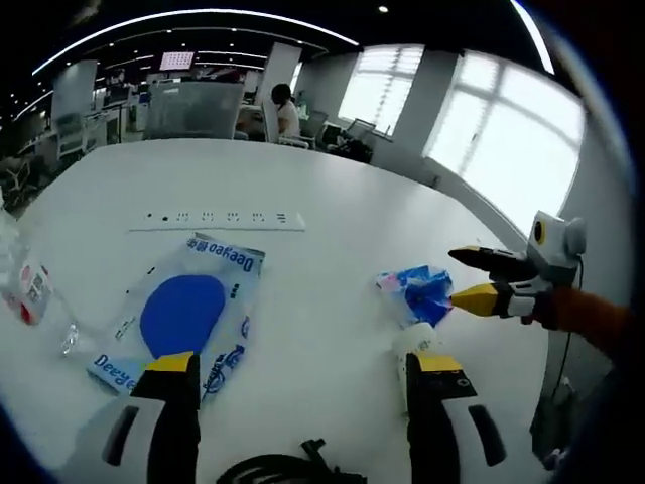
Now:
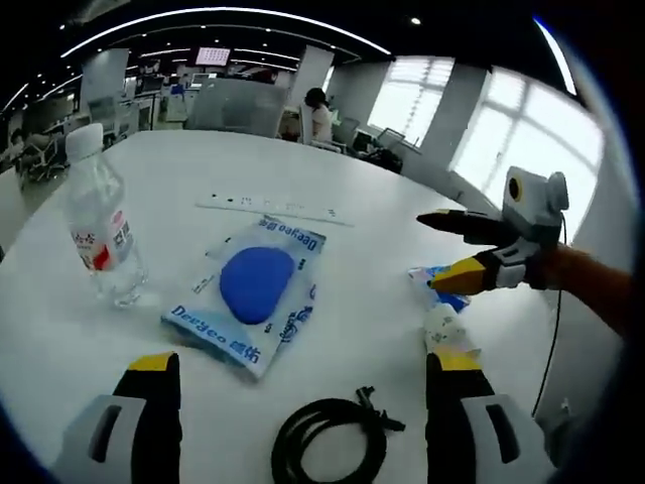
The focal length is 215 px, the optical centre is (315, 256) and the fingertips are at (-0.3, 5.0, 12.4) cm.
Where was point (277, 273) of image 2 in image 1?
[205, 306]
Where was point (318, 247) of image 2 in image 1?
[257, 266]
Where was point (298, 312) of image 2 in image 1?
[228, 353]
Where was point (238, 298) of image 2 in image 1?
[159, 343]
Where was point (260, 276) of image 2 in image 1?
[185, 312]
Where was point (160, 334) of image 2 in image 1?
[87, 387]
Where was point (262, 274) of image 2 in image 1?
[187, 310]
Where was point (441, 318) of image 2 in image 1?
[417, 342]
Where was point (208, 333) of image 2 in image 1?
[127, 385]
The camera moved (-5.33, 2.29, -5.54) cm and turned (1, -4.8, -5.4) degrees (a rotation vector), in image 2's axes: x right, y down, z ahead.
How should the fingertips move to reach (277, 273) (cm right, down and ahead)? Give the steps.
In image 1: (205, 306)
Lens distortion: too large to triangulate
Depth by eye ≈ 24.2 cm
Right of the camera = (x - centre x) × depth / focal length = (277 - 315) × 24.2 / 215 = -4.3 cm
Down from the camera = (y - centre y) × depth / focal length = (273 - 256) × 24.2 / 215 = 1.9 cm
Offset = (right, down, depth) - fingertips = (-4.3, 1.9, 24.2) - (-0.3, 5.0, 12.4) = (-4.0, -3.1, 11.8) cm
Would the fingertips close on that exact spot? no
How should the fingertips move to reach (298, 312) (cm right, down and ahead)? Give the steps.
In image 1: (228, 353)
Lens distortion: too large to triangulate
Depth by eye ≈ 21.9 cm
Right of the camera = (x - centre x) × depth / focal length = (298 - 315) × 21.9 / 215 = -1.7 cm
Down from the camera = (y - centre y) × depth / focal length = (312 - 256) × 21.9 / 215 = 5.7 cm
Offset = (right, down, depth) - fingertips = (-1.7, 5.7, 21.9) - (-0.3, 5.0, 12.4) = (-1.4, 0.7, 9.5) cm
Would the fingertips close on that exact spot? no
